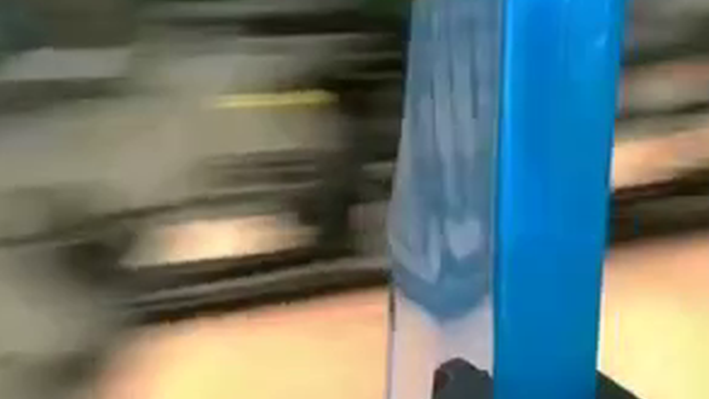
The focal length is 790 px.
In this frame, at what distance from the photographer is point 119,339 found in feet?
2.772

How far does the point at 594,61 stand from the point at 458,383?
4.4 centimetres

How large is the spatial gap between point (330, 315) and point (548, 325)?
0.677 metres

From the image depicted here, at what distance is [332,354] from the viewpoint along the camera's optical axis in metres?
0.698

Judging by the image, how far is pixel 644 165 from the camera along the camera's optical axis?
731 millimetres

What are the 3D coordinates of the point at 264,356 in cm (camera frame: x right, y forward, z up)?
(-8.1, 73.4, -14.7)

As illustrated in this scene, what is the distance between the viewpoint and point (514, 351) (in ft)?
0.260

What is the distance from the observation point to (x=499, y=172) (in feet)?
0.261

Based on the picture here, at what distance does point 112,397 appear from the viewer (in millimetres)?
770

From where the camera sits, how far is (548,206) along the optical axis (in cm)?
7.8

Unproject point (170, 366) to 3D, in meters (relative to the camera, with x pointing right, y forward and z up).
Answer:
(-0.176, 0.776, -0.163)

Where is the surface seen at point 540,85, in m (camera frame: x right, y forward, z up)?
(0.019, 0.077, 0.011)

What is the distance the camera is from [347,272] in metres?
0.779

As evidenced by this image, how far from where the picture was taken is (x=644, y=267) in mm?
639
